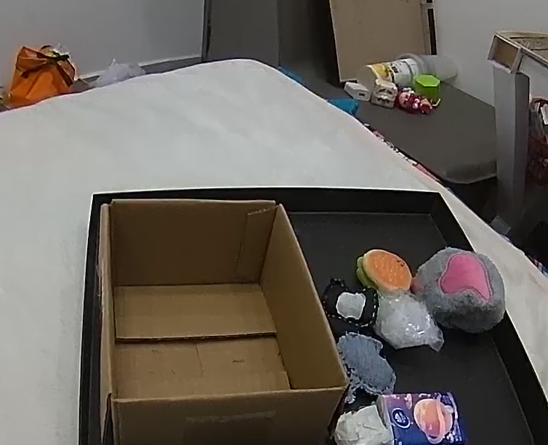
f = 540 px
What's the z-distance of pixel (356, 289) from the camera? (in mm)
517
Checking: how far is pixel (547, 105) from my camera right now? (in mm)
918
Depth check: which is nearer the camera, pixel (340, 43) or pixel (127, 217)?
pixel (127, 217)
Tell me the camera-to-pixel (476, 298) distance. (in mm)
456
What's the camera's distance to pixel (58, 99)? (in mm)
772
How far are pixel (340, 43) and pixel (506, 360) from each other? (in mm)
692
